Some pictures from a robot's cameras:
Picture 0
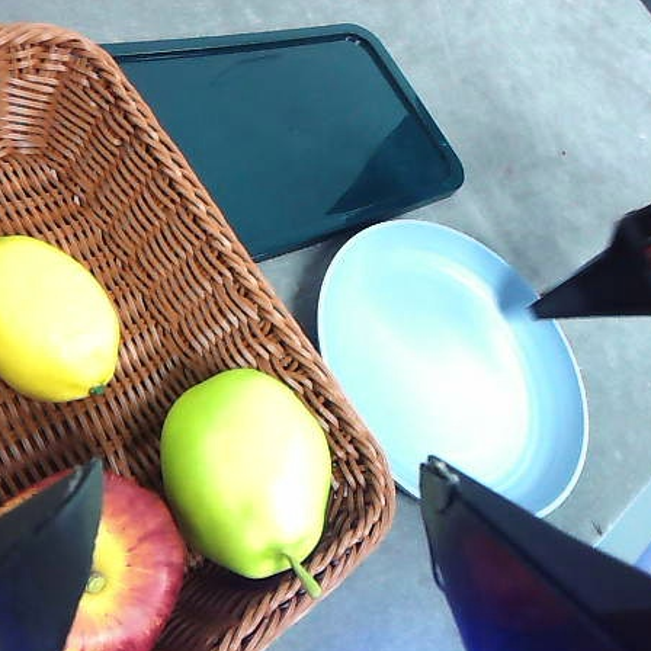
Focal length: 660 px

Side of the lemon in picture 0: left.
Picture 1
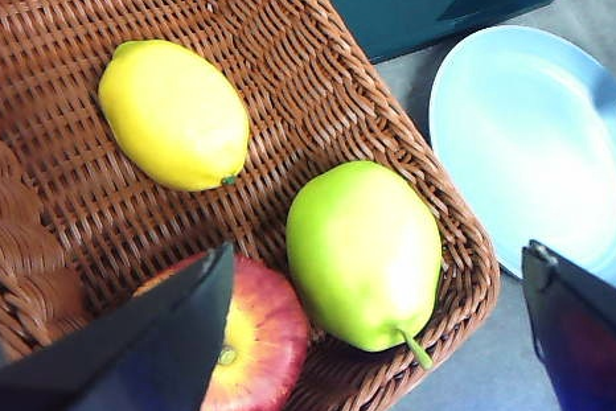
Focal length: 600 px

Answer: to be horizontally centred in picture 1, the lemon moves right.
